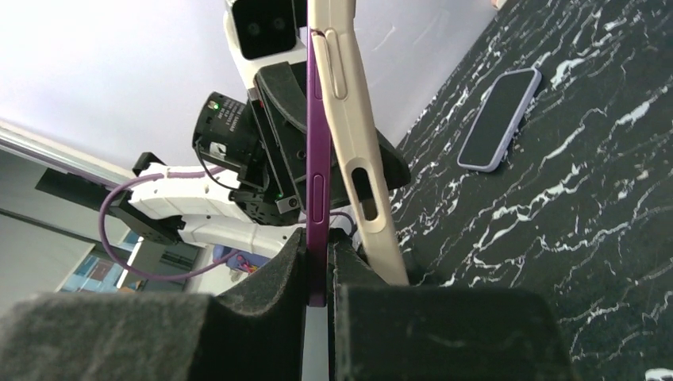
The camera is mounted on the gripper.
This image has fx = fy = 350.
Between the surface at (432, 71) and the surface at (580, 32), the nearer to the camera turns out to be the surface at (580, 32).
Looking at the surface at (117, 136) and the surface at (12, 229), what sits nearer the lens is the surface at (117, 136).
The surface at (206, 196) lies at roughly 40.6 cm from the camera.
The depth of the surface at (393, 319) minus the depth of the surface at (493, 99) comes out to -46.9 cm.
